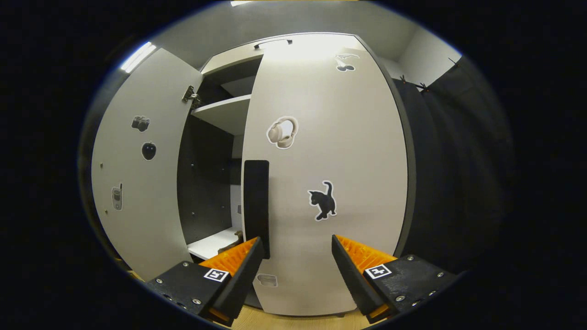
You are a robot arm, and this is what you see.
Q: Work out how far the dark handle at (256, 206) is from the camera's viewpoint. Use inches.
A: around 7.0 inches
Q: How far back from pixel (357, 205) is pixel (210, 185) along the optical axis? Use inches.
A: around 9.9 inches
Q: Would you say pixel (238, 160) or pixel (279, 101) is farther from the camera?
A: pixel (238, 160)
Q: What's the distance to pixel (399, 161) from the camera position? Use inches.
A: around 7.0 inches
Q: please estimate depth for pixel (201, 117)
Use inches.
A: around 14.0 inches
